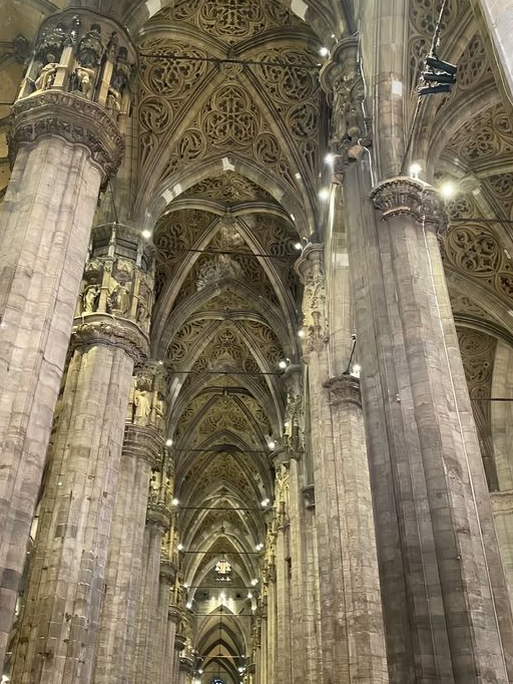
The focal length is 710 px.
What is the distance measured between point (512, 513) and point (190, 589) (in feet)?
82.1

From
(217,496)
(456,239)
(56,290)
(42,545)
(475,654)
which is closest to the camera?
(475,654)

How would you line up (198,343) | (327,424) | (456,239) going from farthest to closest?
1. (198,343)
2. (456,239)
3. (327,424)

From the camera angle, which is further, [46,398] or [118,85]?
[118,85]

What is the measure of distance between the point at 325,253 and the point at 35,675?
1074 centimetres

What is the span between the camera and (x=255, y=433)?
99.0 feet

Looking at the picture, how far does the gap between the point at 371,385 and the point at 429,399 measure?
0.97 meters

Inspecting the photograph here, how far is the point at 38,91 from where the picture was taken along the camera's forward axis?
415 inches

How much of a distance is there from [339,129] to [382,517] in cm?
697

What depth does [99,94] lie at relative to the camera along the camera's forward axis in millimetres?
11219

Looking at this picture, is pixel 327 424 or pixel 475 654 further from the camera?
pixel 327 424

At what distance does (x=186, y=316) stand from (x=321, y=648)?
11954 millimetres

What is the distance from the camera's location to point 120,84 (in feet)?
39.2

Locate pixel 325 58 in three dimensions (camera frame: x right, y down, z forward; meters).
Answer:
(1.43, -5.91, 15.09)

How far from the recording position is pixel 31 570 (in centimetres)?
1104

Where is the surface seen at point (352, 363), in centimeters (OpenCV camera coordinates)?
(199, 45, 1475)

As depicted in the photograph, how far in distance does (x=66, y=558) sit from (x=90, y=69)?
7729 millimetres

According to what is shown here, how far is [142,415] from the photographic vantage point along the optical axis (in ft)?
57.7

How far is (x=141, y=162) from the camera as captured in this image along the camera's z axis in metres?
17.9

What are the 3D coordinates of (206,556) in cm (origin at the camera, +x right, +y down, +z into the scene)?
(-287, 1238, 4060)

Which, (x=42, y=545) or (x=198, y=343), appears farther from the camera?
(x=198, y=343)

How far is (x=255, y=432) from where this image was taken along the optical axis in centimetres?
3013

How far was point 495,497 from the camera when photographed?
780 inches
